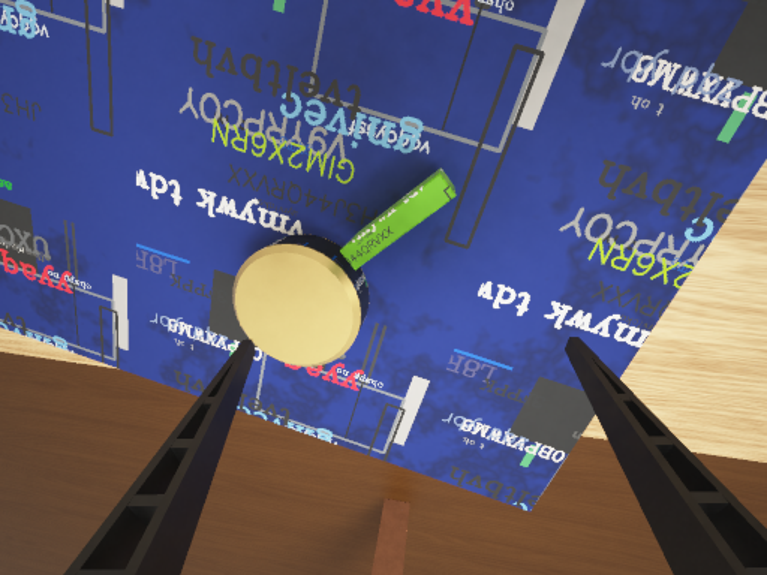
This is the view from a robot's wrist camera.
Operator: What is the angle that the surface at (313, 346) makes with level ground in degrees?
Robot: 0
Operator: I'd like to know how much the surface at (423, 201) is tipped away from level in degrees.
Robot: 1
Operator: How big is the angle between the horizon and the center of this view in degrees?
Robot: 67
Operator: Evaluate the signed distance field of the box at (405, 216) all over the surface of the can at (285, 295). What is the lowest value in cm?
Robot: 1.3
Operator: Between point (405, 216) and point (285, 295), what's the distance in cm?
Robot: 9.2
